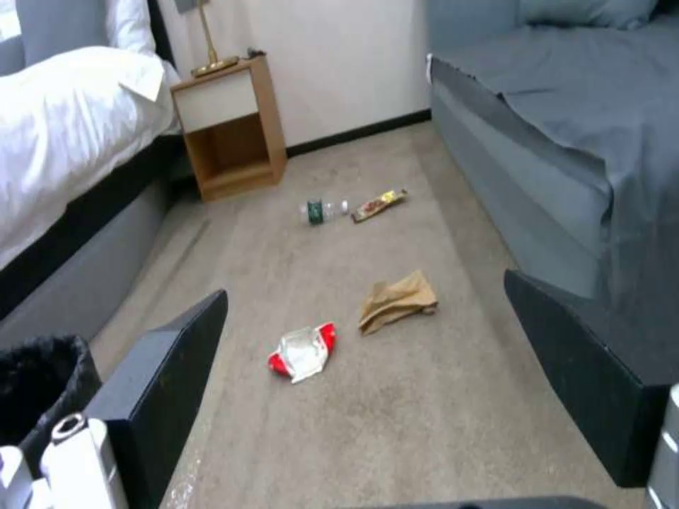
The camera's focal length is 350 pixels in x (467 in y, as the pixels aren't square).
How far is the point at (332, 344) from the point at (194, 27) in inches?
About 63.5 inches.

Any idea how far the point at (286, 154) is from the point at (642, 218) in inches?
About 69.3 inches.

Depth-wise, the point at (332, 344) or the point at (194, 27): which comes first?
The point at (332, 344).

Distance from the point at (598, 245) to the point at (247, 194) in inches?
About 59.0 inches.

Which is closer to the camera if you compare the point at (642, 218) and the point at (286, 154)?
The point at (642, 218).

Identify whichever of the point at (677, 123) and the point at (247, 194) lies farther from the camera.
The point at (247, 194).

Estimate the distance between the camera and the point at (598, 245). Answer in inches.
About 18.9 inches.

